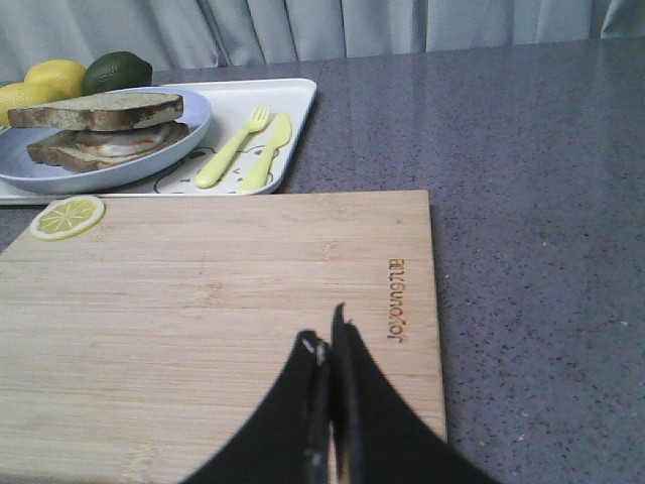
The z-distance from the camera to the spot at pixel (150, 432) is 9.9 inches.
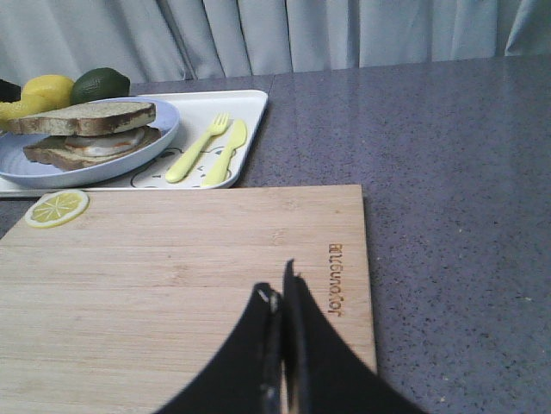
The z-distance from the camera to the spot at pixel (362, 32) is 26.7 inches.
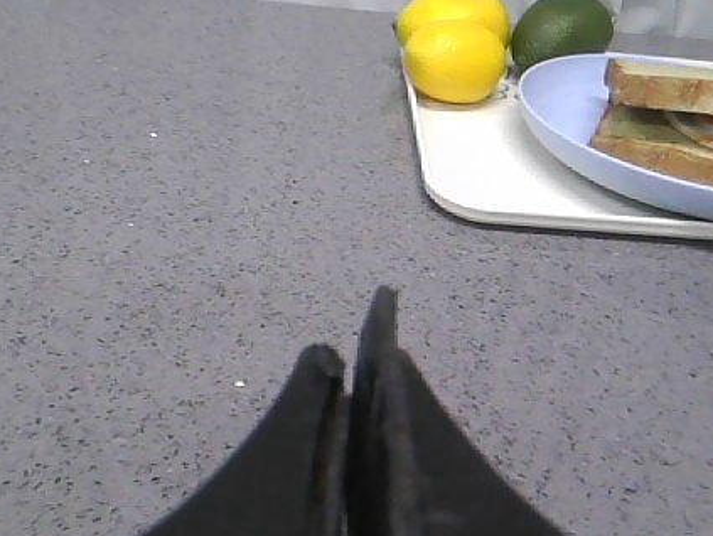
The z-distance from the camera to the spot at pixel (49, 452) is 11.9 inches.
